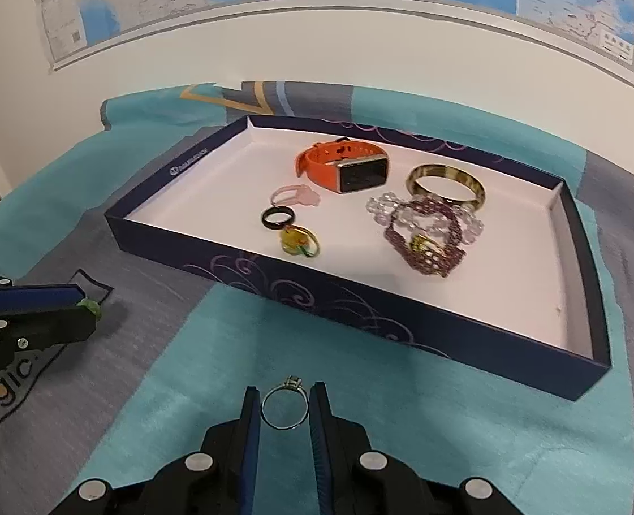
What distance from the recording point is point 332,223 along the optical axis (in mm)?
226

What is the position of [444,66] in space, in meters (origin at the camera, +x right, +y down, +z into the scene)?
(0.133, -0.199, 0.300)

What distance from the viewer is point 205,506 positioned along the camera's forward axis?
0.057m

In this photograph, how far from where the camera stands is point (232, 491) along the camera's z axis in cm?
6.1

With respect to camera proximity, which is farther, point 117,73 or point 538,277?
point 117,73

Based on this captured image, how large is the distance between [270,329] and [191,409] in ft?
0.179

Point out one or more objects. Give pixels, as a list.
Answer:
- thin silver ring [285, 405]
- pink ring [292, 196]

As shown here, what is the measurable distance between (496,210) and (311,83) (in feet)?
0.810

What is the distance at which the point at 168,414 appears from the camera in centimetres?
13.0

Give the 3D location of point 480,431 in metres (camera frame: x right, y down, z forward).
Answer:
(0.071, 0.070, 0.121)

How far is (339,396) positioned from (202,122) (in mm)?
415

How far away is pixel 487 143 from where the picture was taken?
309 millimetres

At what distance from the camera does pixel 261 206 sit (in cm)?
24.4

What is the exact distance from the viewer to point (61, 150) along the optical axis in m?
0.653

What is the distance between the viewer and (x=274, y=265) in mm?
158

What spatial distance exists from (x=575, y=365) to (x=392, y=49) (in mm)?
329

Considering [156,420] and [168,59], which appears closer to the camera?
[156,420]

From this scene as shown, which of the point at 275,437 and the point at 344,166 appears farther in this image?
the point at 344,166
